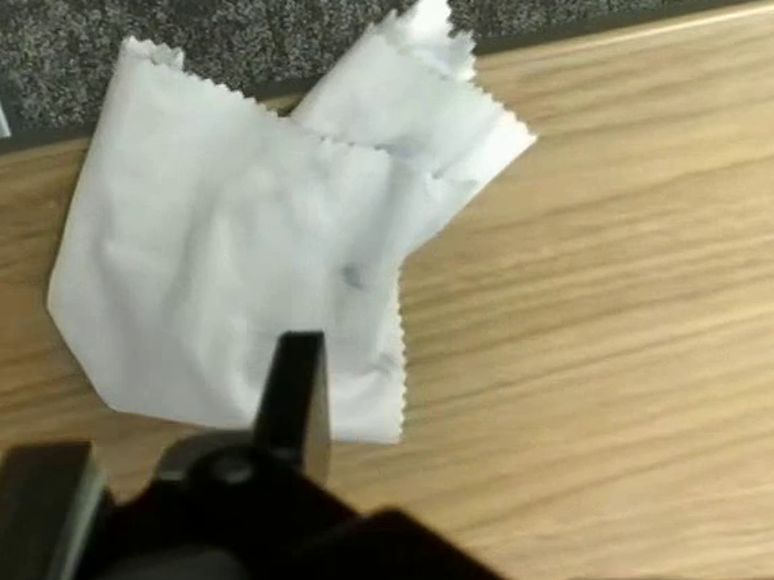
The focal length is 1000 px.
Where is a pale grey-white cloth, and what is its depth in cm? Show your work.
Position in the image: (217, 247)
Opposite edges: (94, 135), (425, 243)
Size in pixels = √((425 − 94)² + (243 − 135)²) = 348 px
Actual size ≈ 9.0 cm
Depth = focal length × actual size ÷ size in pixels = 1000 × 9.0 ÷ 348 = 25.9 cm
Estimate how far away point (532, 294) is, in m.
0.283
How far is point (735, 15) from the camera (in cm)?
25.4
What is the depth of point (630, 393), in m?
0.297
